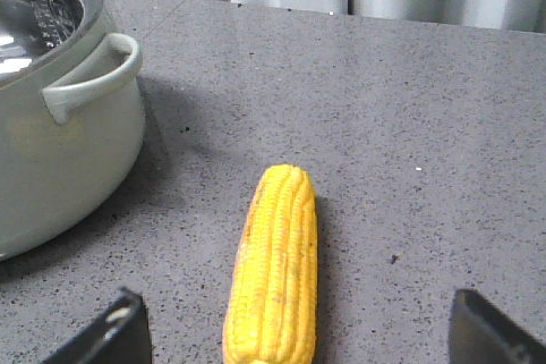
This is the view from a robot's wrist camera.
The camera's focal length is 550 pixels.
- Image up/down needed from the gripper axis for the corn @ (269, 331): Down
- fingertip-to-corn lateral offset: Left: 0.013 m
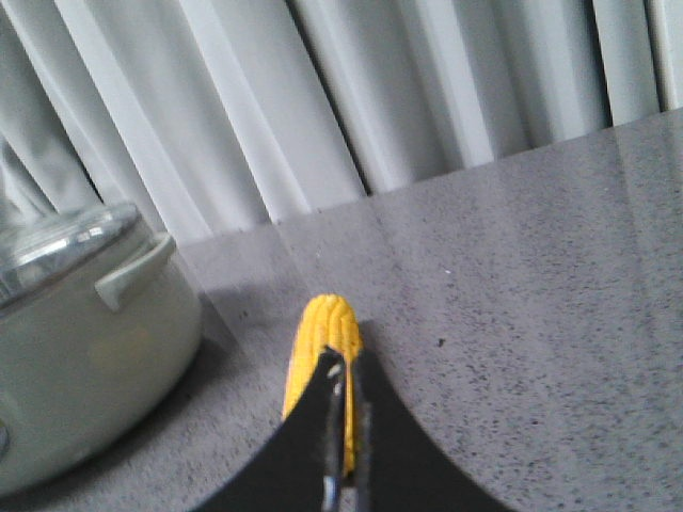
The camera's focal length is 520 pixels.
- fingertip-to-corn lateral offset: Left: 0.009 m
